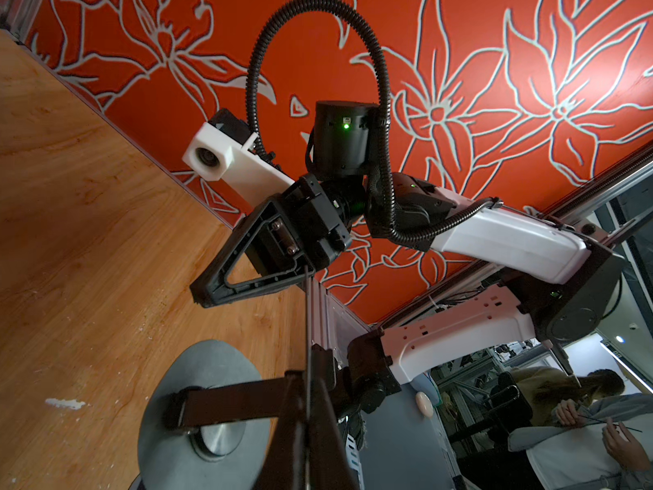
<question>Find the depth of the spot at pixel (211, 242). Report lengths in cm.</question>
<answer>50 cm, roughly.</answer>
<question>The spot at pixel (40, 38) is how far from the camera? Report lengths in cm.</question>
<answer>45 cm or so.</answer>
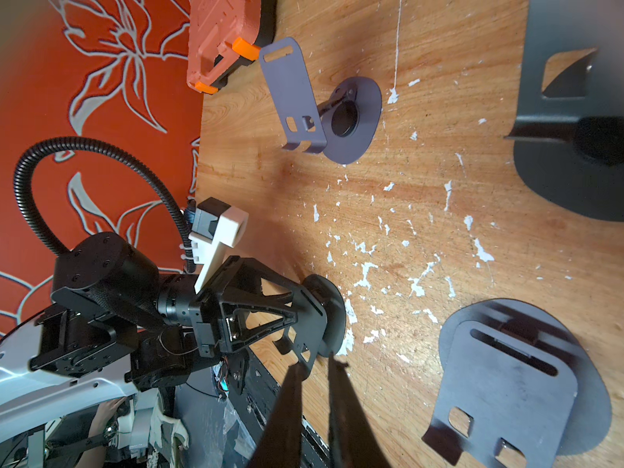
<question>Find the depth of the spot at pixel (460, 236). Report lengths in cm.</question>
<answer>19 cm, roughly.</answer>
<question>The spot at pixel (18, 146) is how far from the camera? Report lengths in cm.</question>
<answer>51 cm or so.</answer>
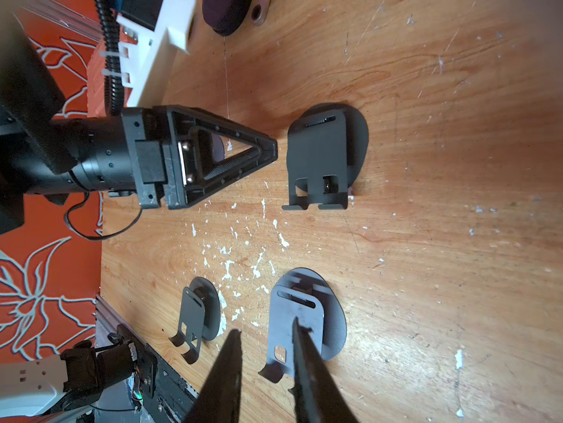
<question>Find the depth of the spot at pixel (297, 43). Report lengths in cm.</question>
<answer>25 cm, roughly.</answer>
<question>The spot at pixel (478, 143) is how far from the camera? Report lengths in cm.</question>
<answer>17 cm or so.</answer>
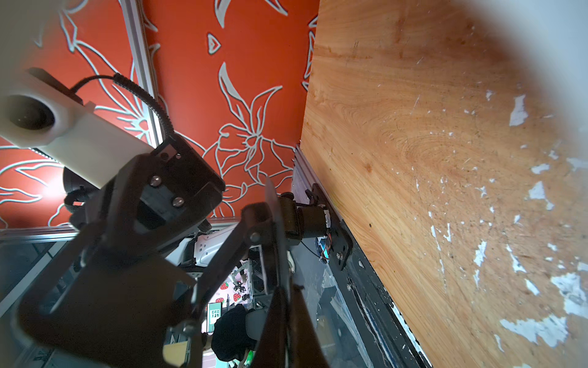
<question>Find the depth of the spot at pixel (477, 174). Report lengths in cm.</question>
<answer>17 cm, roughly.</answer>
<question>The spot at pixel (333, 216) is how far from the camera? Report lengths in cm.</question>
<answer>43 cm or so.</answer>
